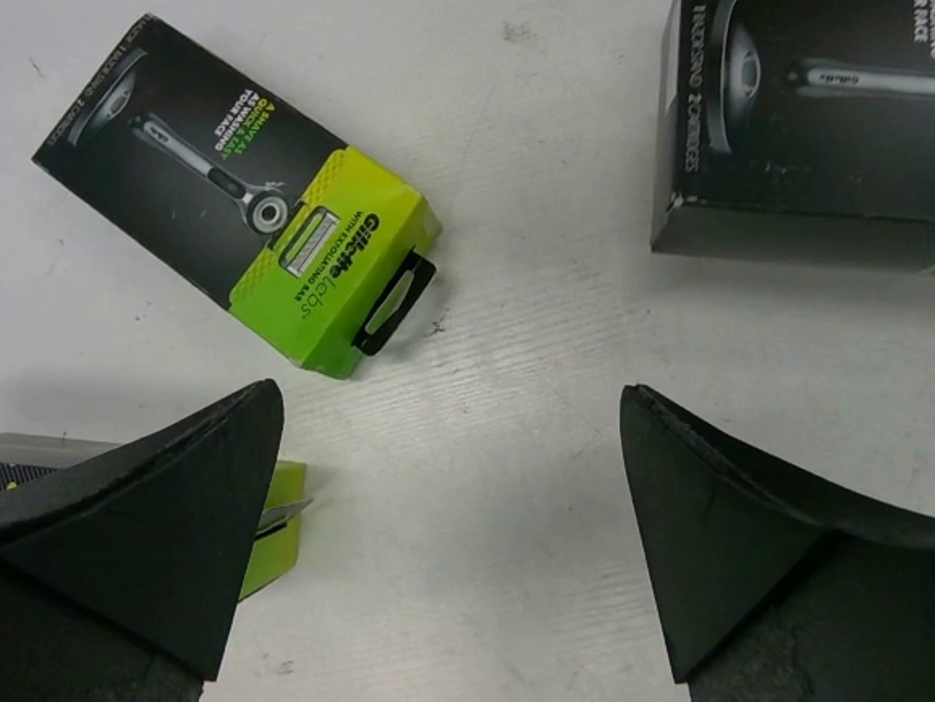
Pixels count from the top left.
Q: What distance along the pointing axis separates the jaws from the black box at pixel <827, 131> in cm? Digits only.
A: 9.9
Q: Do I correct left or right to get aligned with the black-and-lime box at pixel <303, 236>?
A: left
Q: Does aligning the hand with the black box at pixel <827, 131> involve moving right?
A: Yes
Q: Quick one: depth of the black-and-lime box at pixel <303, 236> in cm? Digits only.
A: 29.4
